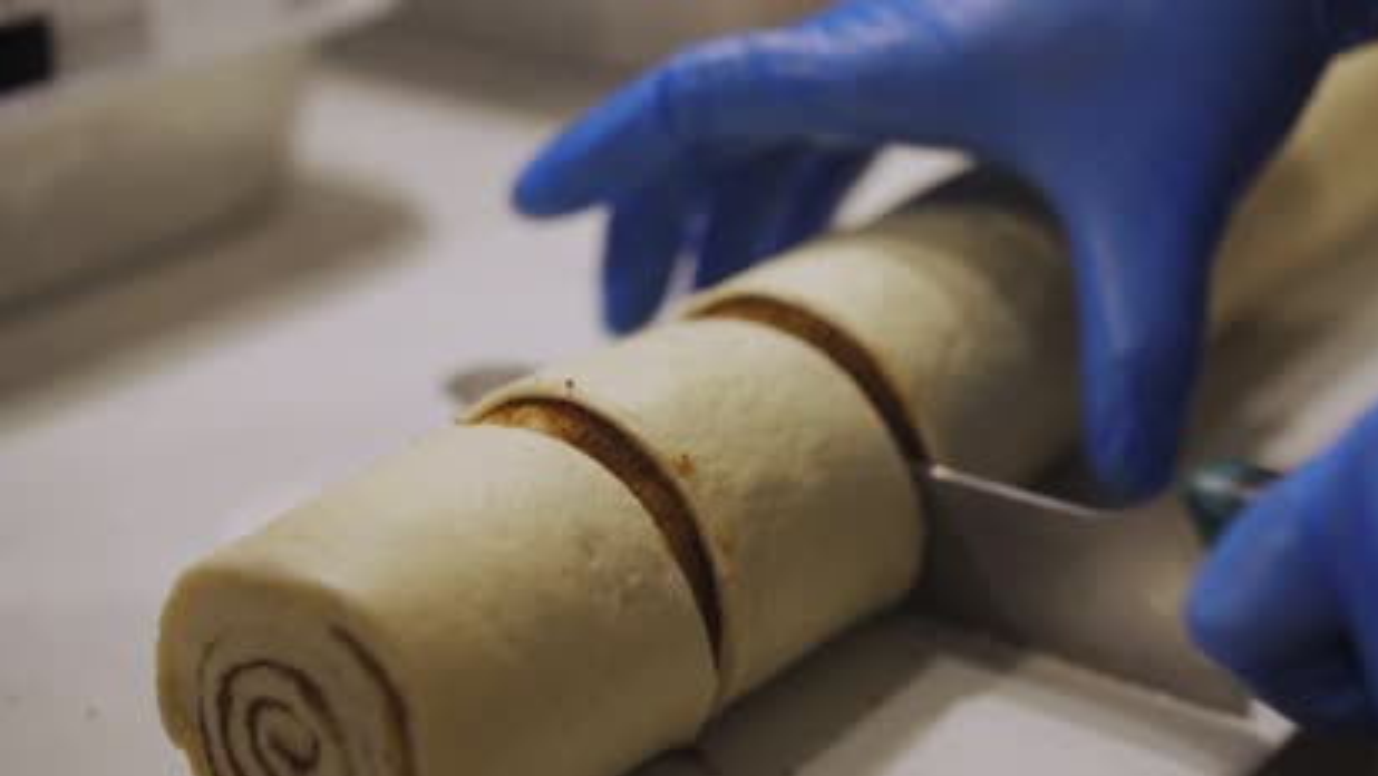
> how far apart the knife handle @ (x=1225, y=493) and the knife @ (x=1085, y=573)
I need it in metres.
0.072 m
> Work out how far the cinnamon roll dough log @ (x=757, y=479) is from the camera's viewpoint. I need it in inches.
25.4 in
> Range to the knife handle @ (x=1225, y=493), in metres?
0.600 m
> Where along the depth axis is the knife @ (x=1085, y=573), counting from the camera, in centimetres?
66.6 cm
